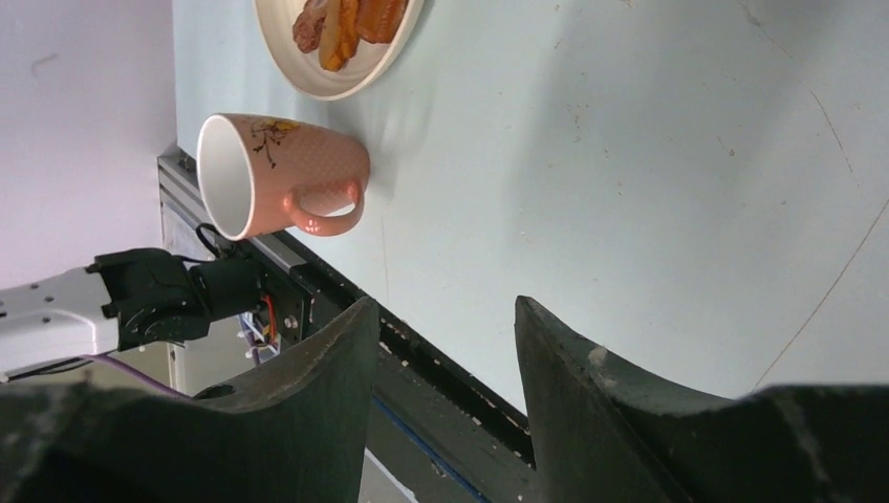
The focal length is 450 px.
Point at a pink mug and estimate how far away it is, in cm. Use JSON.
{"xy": [278, 173], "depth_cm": 28.0}
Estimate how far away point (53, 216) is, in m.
0.603
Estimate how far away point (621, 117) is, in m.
0.219
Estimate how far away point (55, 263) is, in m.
0.629
